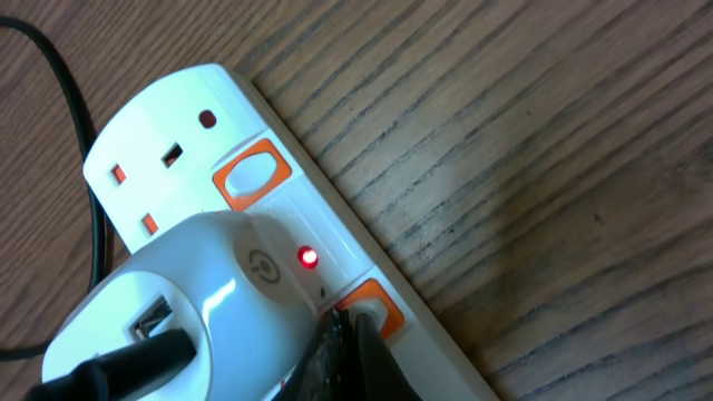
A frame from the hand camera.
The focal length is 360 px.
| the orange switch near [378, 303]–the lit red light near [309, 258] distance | 23 mm |
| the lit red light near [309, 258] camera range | 105 mm |
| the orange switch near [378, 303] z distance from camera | 102 mm |
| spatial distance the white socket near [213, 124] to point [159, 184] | 27 mm |
